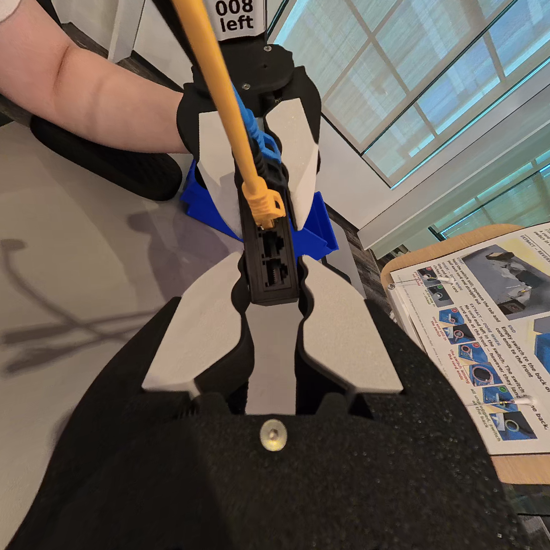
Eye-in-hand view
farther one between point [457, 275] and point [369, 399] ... point [457, 275]
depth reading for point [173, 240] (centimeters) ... 34.3
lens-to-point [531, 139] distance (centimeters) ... 252.9
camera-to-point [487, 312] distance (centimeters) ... 34.0
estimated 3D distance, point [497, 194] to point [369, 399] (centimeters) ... 481.2
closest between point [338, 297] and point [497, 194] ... point [338, 297]
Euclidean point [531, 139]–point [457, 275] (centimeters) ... 361.1
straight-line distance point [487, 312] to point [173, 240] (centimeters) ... 47.6
